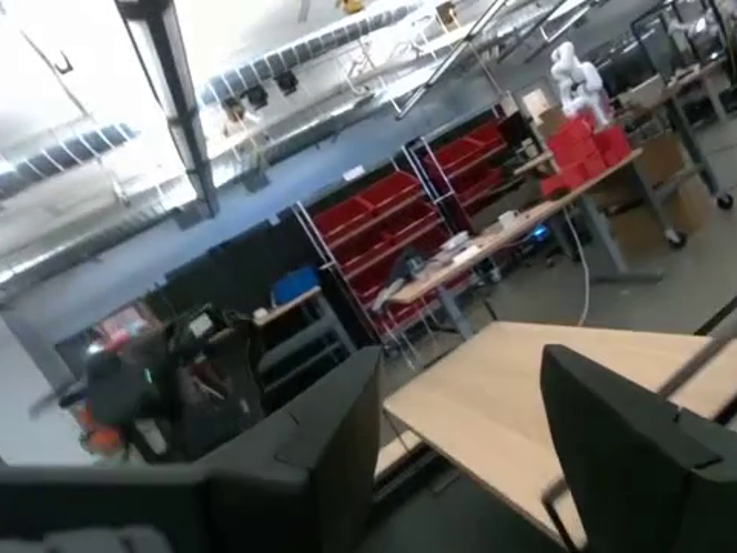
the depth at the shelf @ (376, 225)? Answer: Looks like 14.9 ft.
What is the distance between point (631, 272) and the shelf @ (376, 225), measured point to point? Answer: Close to 7.2 ft.
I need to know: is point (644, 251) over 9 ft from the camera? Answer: yep
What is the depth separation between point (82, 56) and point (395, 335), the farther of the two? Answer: I'd say 3.0 ft.
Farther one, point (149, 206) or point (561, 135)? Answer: It would be point (149, 206).
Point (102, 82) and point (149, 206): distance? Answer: About 4.5 ft, straight-line.
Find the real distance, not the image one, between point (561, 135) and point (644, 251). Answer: Around 3.8 ft, point to point.
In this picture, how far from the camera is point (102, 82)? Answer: Depth: 10.7 ft.
